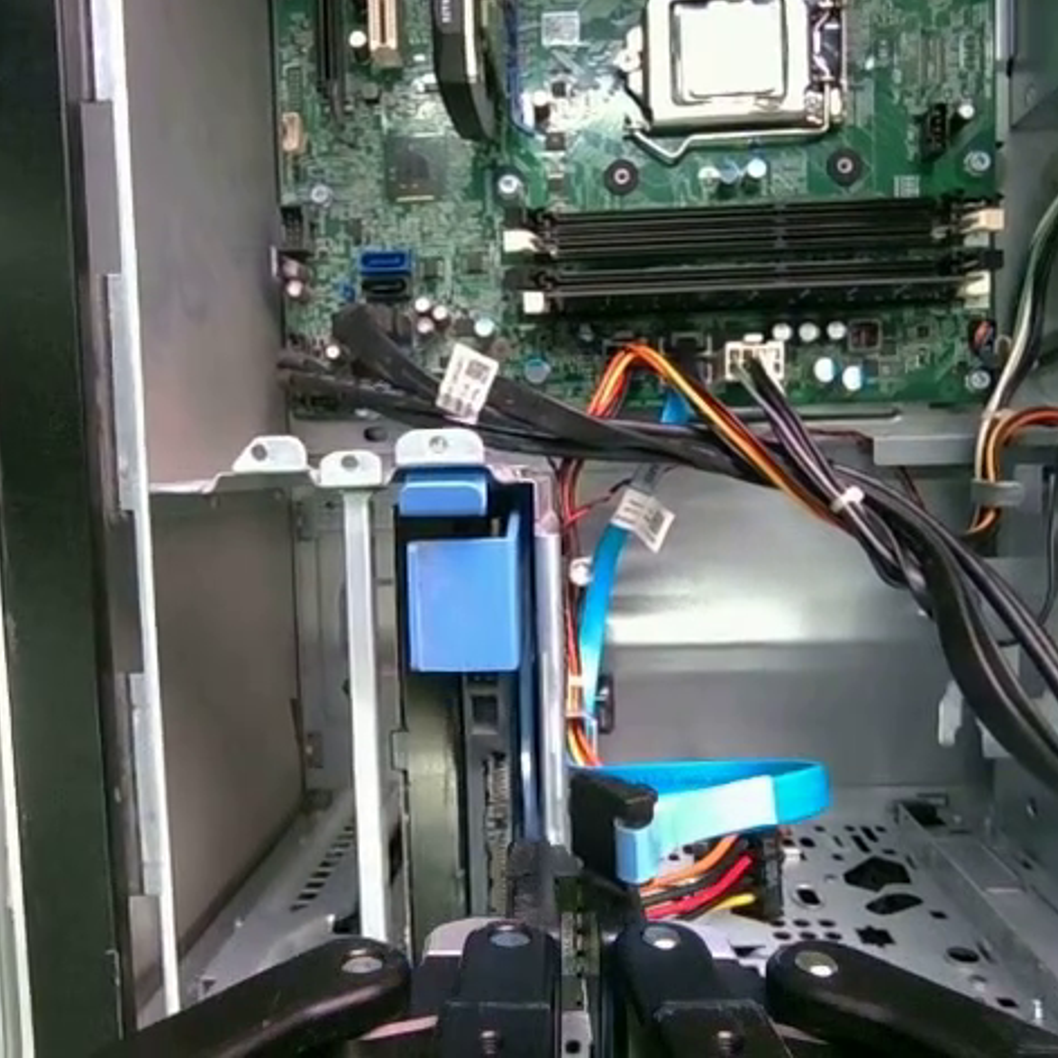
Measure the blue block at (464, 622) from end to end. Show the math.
Real size ≈ 2.6 cm
Endpoints: (464, 540), (464, 670)
Apparent size = 670 - 540 = 130 px
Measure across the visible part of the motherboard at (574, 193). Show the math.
Real size ≈ 24.3 cm
Endpoints: (281, 193), (993, 193)
Apparent size = 993 - 281 = 712 px
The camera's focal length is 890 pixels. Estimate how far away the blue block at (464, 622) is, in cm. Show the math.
Depth = focal length * real size / apparent size = 890 * 2.6 / 130 = 17.8 cm
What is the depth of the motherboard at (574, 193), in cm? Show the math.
Depth = focal length * real size / apparent size = 890 * 24.3 / 712 = 30.4 cm
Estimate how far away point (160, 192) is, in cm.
22.6
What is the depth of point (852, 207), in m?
0.293
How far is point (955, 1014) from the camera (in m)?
0.096
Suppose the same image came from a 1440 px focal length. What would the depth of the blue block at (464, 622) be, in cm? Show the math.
Depth = focal length * real size / apparent size = 1440 * 2.6 / 130 = 28.8 cm
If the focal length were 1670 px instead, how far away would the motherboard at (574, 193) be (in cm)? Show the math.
Depth = focal length * real size / apparent size = 1670 * 24.3 / 712 = 57.0 cm
